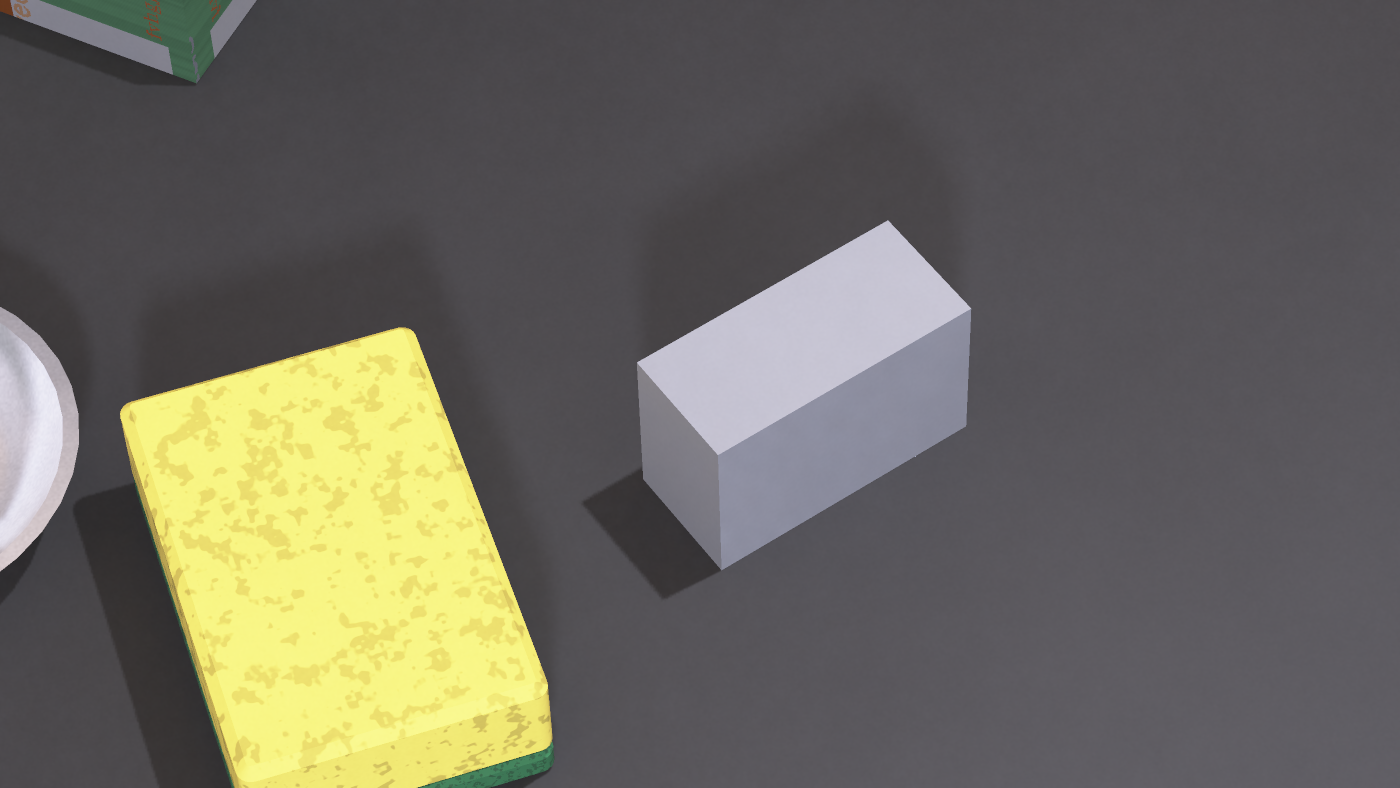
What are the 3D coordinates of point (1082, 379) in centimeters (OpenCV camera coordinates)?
(7.2, -0.3, 84.4)

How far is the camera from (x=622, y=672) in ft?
2.647

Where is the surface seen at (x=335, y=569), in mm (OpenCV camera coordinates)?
(-64, 31, 789)

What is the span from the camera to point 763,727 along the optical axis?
2.621ft

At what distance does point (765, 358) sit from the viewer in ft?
2.636

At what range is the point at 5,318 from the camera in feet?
2.753

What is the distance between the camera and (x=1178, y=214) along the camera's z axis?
34.16 inches

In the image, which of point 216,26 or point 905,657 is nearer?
point 905,657

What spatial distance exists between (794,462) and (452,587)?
0.224 feet

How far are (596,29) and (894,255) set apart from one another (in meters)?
0.111

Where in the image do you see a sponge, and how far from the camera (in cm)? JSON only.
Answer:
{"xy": [338, 576], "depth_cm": 78.8}

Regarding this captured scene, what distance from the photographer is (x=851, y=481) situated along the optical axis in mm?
826

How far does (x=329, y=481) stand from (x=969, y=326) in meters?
0.120

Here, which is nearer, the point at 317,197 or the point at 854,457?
the point at 854,457

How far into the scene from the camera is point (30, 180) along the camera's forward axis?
0.879 meters

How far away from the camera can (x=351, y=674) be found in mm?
776

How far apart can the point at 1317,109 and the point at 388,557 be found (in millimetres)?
218

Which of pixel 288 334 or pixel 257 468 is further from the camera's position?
pixel 288 334
